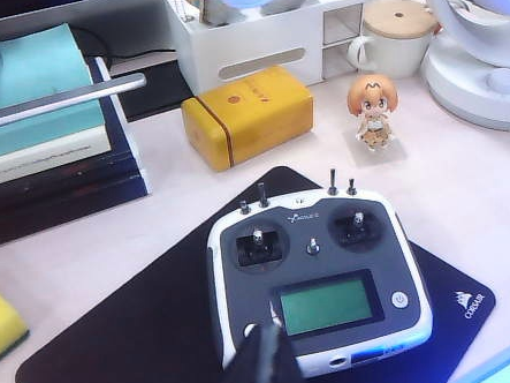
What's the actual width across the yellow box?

9.2 centimetres

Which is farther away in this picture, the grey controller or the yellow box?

the yellow box

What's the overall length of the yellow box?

15.3 centimetres

